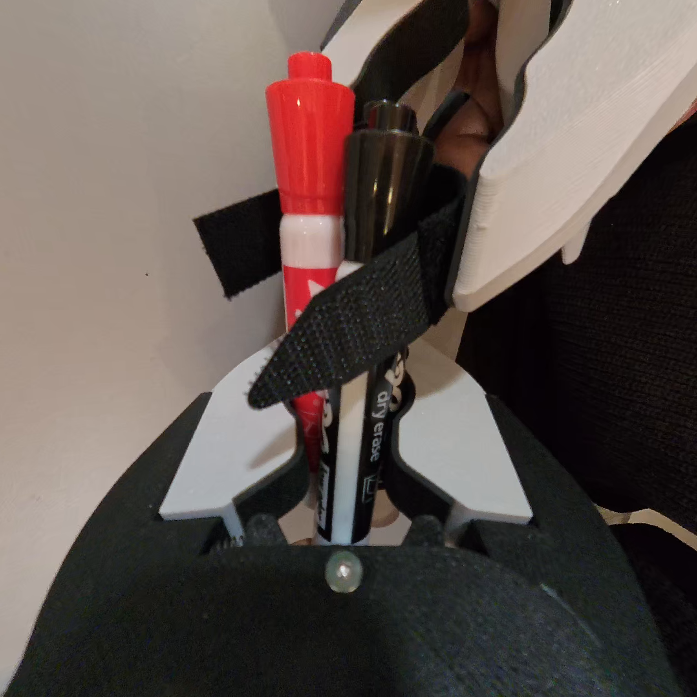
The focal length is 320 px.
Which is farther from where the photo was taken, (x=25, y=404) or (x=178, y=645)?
(x=25, y=404)

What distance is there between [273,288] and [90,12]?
10.5 cm

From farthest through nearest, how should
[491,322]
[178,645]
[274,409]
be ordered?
1. [491,322]
2. [274,409]
3. [178,645]

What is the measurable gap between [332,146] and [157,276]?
10.0cm

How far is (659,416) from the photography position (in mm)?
181

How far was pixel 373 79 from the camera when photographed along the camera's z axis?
8.7 cm

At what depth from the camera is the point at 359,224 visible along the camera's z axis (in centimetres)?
6.4

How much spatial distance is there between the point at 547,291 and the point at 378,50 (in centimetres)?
21.0

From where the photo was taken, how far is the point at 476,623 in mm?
44

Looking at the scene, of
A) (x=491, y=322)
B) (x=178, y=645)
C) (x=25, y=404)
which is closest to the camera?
(x=178, y=645)

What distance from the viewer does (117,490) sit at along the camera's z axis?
0.216 ft

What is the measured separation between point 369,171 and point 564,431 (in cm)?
26.5

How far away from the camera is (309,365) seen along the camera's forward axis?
58mm

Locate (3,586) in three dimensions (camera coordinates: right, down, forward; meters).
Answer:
(-0.151, 0.104, 0.136)

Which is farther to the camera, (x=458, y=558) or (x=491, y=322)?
(x=491, y=322)

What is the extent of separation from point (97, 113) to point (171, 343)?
0.085m

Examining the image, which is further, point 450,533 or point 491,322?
point 491,322

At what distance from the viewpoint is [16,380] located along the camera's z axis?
0.122 metres

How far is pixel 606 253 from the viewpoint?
0.212 metres

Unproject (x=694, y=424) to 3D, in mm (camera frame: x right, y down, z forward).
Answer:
(187, 41, 170)

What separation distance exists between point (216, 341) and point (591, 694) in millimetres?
148

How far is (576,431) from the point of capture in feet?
0.759

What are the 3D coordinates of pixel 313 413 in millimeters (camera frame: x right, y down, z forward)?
(-10, 19, 92)
